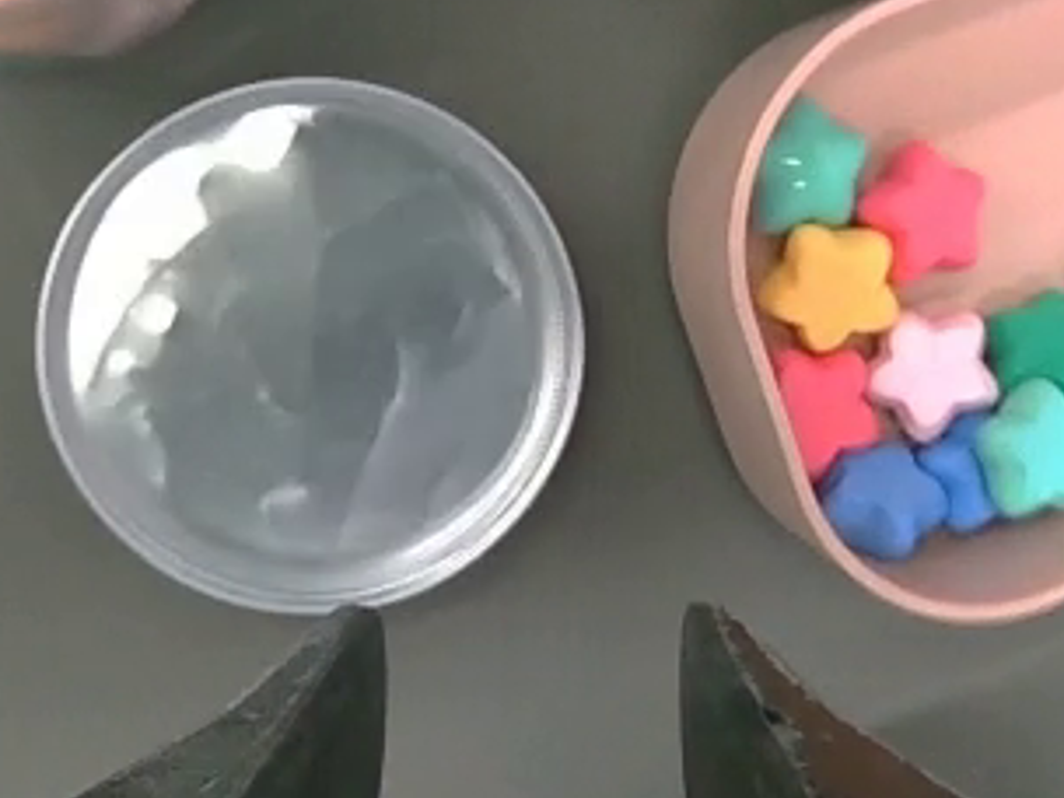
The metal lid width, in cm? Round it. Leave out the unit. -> 9
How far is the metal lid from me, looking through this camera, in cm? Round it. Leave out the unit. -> 23
